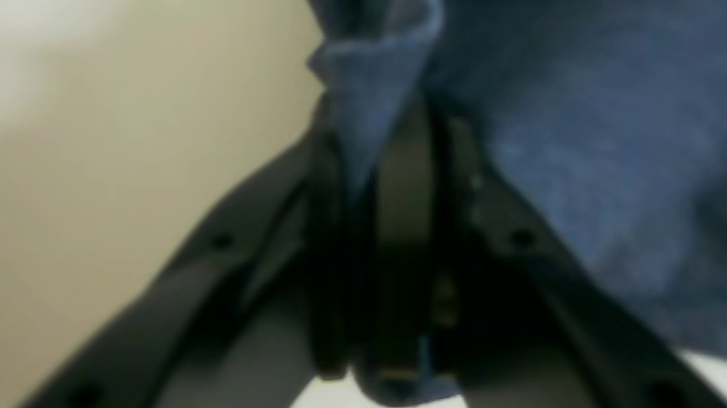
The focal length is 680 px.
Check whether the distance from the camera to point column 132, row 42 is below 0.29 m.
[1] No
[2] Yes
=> 2
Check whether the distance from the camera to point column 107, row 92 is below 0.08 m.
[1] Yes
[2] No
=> 2
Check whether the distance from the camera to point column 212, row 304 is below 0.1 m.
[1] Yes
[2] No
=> 1
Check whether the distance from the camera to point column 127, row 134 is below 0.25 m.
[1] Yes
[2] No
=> 1
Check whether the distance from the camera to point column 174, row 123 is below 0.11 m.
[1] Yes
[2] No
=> 2
